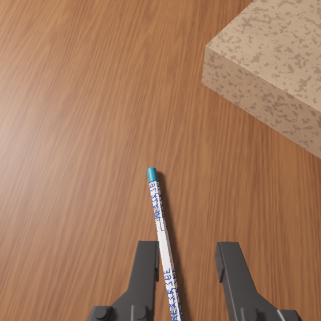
From the camera, how far is the pencil at (165, 247)? Answer: 200 mm.
Distance of the box at (272, 67) from the lens? Answer: 208 mm.
What's the camera depth reading for point (299, 98)? Answer: 195 mm.
Tell which is farther away: point (266, 161) or point (93, 90). Answer: Point (93, 90).
So how far away from us is point (0, 294) in this picture? Answer: 203 mm.
Depth of point (47, 174) from the viewer? Answer: 242 mm.
